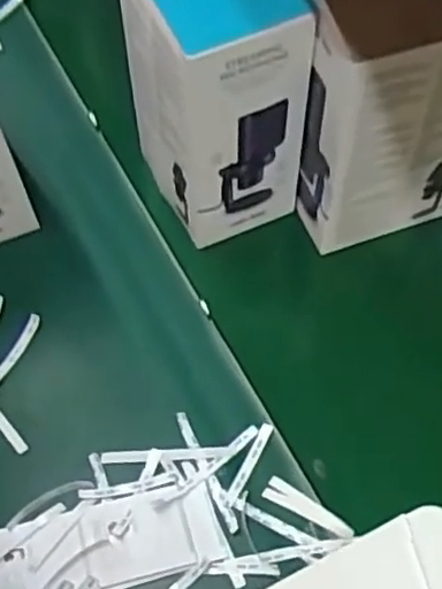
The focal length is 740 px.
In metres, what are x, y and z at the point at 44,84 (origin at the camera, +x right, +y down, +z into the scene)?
(-0.208, -0.238, 0.949)

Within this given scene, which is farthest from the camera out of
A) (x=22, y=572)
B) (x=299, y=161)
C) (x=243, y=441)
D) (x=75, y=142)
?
(x=75, y=142)

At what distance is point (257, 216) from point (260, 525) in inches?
13.16

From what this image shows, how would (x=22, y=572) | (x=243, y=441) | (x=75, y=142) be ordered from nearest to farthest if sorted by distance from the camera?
1. (x=22, y=572)
2. (x=243, y=441)
3. (x=75, y=142)

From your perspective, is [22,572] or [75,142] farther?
[75,142]

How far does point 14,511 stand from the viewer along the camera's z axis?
640mm

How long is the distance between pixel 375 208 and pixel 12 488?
44.8 centimetres

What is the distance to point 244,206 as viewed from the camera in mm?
789

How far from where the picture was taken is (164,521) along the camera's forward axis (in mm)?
628

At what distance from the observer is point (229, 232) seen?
813 mm

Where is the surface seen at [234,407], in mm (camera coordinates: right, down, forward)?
(12, 108, 692)

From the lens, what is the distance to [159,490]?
2.106ft

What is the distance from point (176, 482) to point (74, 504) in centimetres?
9.5

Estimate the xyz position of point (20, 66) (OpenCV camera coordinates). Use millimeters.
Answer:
(-239, -262, 965)

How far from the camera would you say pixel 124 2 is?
69.8 cm

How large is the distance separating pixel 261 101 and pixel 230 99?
0.101ft

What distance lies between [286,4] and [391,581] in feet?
1.624

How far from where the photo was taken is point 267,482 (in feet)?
2.133

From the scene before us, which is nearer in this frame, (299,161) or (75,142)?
(299,161)

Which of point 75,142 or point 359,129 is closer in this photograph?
point 359,129

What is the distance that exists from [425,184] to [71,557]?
49.6cm

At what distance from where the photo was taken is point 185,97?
66.5 cm

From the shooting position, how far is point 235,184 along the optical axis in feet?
2.488
